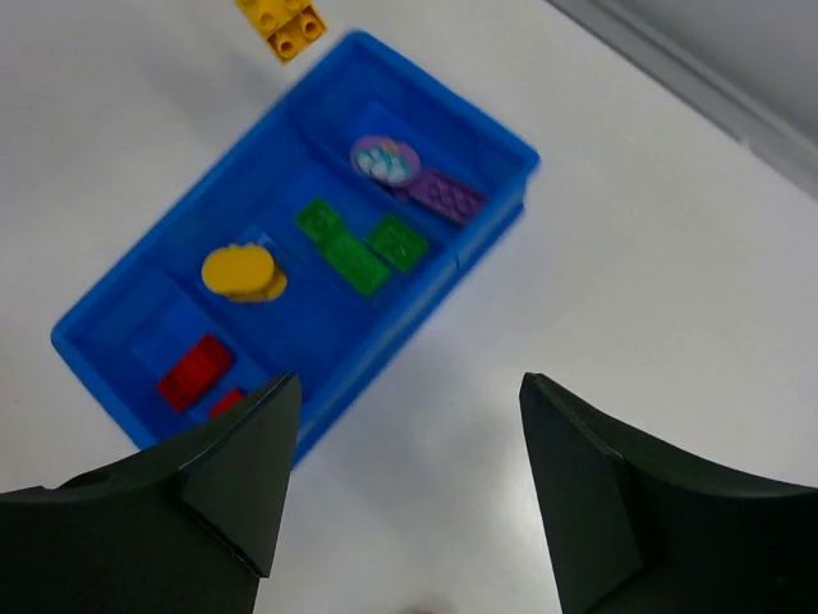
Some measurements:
Would a student be correct in claiming the camera is closer to the yellow lego located at column 288, row 24 than to the green brick located at column 393, row 239?

Yes.

If both were identical tools, which would look smaller to this wrist camera, the green brick located at column 393, row 239 or the yellow lego located at column 288, row 24?

The green brick.

